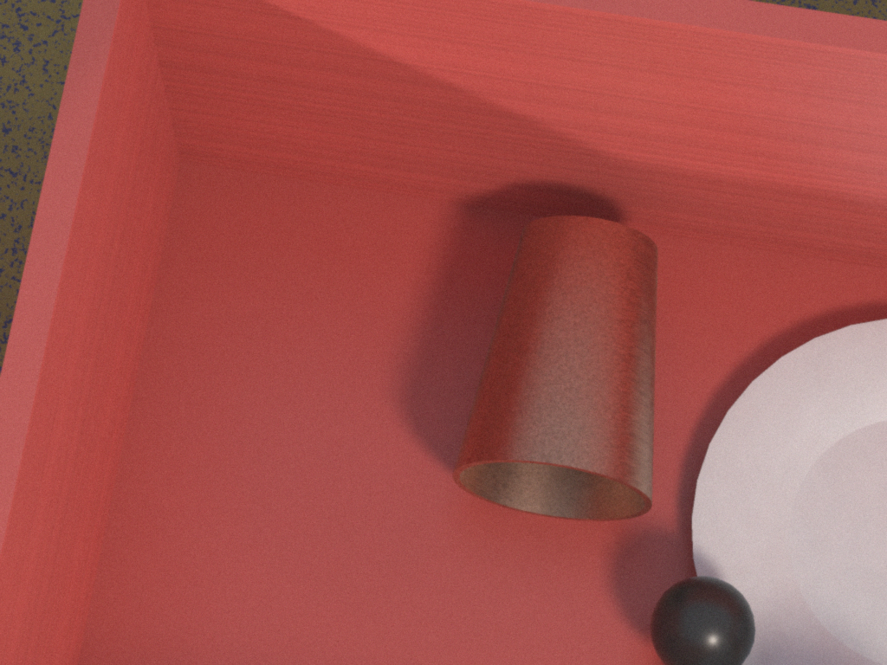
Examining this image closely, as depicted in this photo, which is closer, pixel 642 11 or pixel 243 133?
pixel 642 11

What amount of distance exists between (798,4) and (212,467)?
1.116 feet

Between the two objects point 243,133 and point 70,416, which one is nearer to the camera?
point 70,416

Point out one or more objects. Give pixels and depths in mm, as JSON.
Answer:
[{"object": "ball", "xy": [702, 623], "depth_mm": 1111}]

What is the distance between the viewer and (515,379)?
3.691 ft

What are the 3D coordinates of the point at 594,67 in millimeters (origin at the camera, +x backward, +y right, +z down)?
(-1066, 58, -102)

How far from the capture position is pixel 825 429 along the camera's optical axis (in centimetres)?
118.8

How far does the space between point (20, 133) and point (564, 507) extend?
11.66 inches

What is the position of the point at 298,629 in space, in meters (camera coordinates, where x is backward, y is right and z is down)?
(-1.165, -0.061, 0.124)

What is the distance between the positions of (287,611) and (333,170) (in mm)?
194

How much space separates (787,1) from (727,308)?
0.15 meters

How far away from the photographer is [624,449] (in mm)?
1117

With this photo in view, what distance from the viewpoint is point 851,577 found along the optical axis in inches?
46.07

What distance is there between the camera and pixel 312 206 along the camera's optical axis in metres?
1.23

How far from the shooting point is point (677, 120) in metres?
1.10

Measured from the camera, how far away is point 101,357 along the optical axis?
110.0cm

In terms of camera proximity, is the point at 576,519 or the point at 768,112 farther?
the point at 576,519

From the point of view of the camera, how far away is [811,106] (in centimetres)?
106.7
